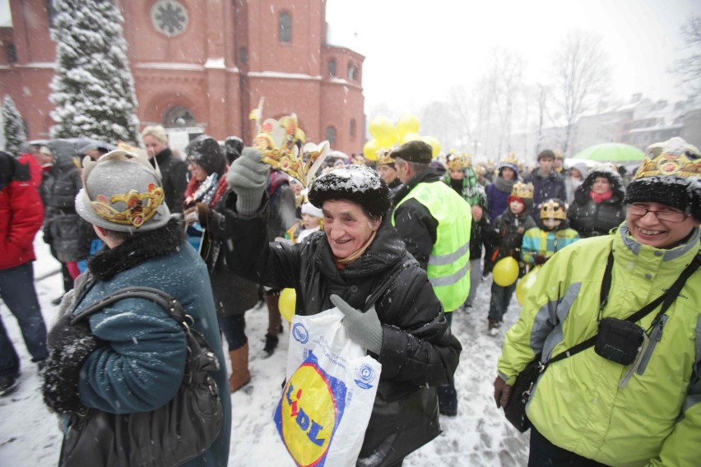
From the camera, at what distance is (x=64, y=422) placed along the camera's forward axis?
4.74 ft

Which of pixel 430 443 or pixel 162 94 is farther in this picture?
pixel 162 94

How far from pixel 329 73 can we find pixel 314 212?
79.8 feet

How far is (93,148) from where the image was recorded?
12.9 ft

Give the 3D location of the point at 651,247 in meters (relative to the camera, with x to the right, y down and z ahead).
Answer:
(1.37, 0.06, 1.51)

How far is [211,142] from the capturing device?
3.45 m

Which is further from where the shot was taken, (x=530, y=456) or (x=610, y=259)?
(x=530, y=456)

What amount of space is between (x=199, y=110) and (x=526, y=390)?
24.1 meters

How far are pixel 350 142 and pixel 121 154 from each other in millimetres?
25672

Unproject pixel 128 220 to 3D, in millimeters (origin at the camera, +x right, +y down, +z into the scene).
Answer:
(-988, -57, 1479)

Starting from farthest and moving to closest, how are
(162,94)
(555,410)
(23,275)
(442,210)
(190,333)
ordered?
1. (162,94)
2. (23,275)
3. (442,210)
4. (555,410)
5. (190,333)

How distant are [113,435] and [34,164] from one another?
596cm

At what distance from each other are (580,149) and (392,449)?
53216 millimetres

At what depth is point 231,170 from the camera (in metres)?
1.36

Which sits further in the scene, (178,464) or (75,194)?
(75,194)

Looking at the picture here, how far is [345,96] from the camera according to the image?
24750 millimetres

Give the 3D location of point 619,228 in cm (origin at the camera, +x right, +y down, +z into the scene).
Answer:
(141, -3, 174)

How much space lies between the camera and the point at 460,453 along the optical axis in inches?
113

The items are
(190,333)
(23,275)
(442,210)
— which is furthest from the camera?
(23,275)

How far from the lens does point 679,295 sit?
4.94 feet

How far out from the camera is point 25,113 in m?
20.4

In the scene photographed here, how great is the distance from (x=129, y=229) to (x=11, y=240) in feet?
9.89

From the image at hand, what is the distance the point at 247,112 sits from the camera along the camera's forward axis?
2325cm
